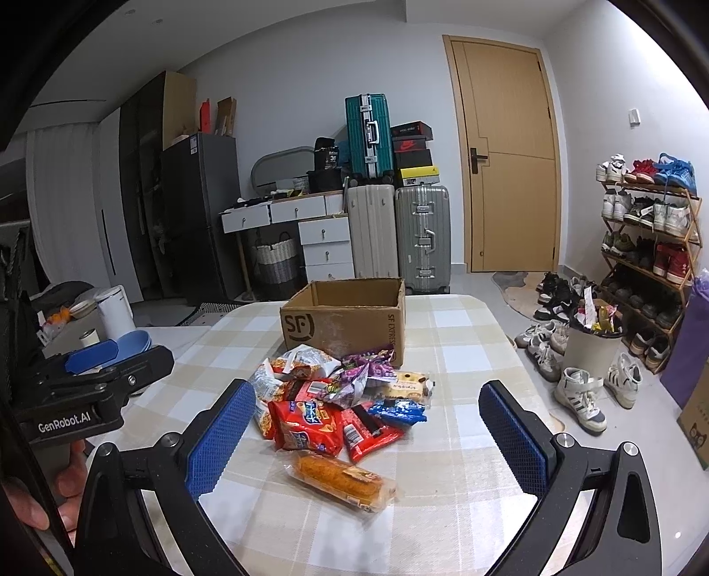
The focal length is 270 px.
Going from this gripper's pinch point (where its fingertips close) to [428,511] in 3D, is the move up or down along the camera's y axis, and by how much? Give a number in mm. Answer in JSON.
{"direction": "down", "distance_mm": 179}

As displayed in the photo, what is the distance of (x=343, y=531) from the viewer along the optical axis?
20.8cm

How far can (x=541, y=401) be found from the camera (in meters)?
0.338

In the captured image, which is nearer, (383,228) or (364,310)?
(364,310)

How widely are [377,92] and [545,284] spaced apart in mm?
2487

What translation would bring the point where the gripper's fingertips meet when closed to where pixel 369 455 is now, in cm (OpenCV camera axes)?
(0.3, 14.8, 17.5)

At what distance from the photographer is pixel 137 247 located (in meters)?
2.222

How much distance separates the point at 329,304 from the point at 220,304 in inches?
84.16

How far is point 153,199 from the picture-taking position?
6.604ft

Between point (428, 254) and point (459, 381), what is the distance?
77.32 inches

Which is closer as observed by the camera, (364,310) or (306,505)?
(306,505)

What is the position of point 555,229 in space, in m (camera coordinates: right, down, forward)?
(2.177, -0.900, 2.509)

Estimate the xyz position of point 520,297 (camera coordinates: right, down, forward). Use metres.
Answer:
(1.301, -0.077, 2.056)

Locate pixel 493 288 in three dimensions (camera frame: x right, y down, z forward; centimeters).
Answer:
(116.9, -17.0, 231.5)

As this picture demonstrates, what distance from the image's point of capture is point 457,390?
1.302 feet

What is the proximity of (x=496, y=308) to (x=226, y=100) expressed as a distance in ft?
11.161

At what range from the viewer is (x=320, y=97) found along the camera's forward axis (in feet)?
7.228

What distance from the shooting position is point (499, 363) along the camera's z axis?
445 millimetres

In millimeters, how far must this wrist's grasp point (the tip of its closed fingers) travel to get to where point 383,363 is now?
284

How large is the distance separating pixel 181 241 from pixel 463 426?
2733 mm

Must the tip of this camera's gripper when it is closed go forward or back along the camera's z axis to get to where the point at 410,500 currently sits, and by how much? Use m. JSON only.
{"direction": "forward", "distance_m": 0.109}

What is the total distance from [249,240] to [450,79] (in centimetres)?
273.3

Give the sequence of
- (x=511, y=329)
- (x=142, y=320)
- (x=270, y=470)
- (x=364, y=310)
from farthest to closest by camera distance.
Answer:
(x=142, y=320), (x=511, y=329), (x=364, y=310), (x=270, y=470)

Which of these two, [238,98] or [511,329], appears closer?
[511,329]

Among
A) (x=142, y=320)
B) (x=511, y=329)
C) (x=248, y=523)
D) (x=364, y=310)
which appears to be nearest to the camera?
(x=248, y=523)

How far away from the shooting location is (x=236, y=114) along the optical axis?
2.251 meters

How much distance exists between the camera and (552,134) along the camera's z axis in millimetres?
2095
